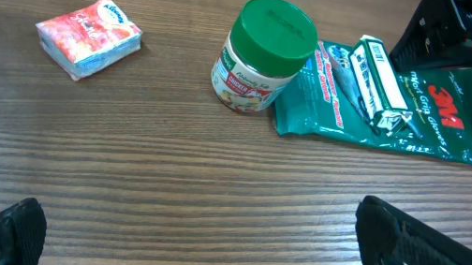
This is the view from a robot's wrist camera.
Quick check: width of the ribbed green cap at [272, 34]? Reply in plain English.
The estimated width of the ribbed green cap at [272, 34] is 6.0 centimeters.

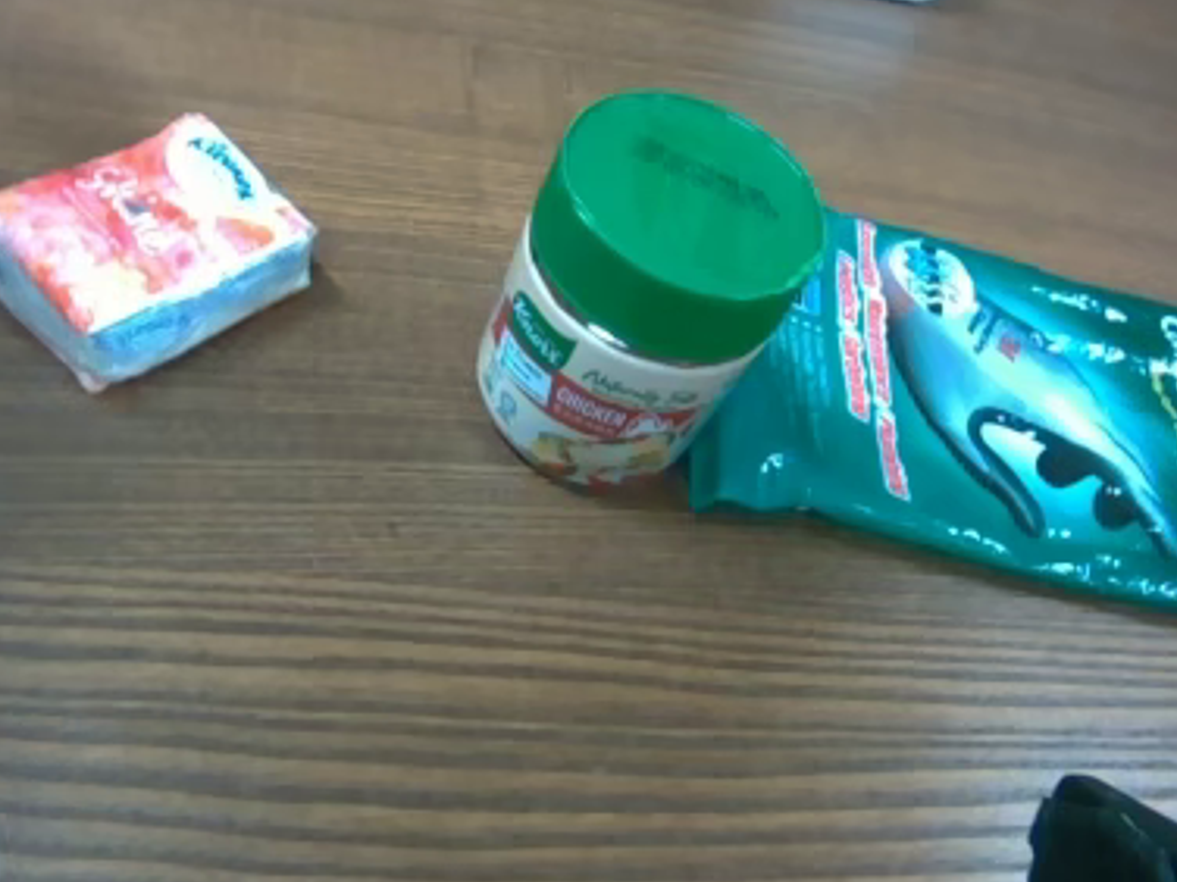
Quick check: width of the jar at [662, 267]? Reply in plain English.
The estimated width of the jar at [662, 267] is 6.1 centimeters.

